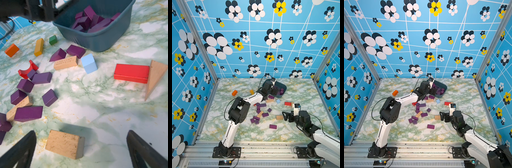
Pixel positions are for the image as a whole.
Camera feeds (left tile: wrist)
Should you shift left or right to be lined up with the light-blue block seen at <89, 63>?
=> right
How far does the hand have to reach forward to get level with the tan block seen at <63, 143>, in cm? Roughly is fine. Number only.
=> 3
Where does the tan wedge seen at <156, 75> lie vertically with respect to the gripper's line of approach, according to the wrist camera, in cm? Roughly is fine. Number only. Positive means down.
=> -3
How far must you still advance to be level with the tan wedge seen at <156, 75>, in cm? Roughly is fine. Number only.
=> 8
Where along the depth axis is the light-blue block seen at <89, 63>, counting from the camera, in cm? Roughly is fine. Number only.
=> 22
